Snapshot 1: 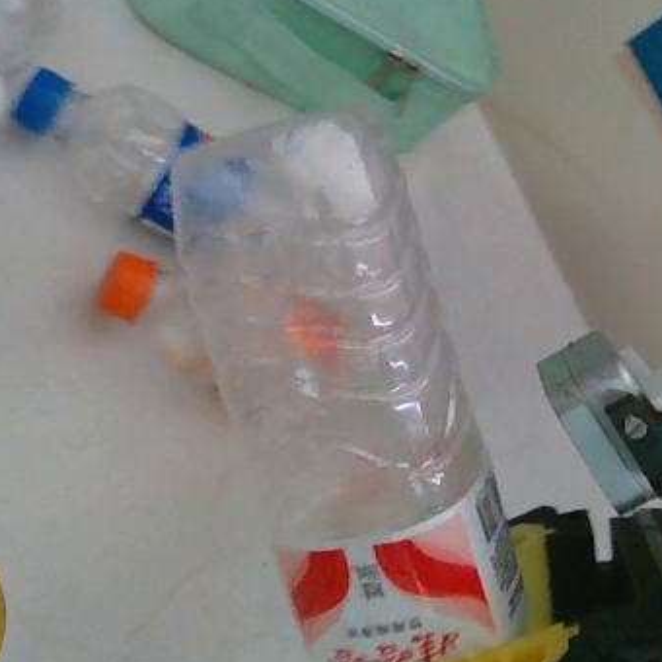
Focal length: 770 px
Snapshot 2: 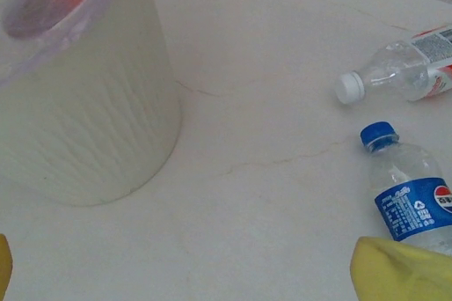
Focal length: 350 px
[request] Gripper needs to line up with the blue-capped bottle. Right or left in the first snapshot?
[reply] left
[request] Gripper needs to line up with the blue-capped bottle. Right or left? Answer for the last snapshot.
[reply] right
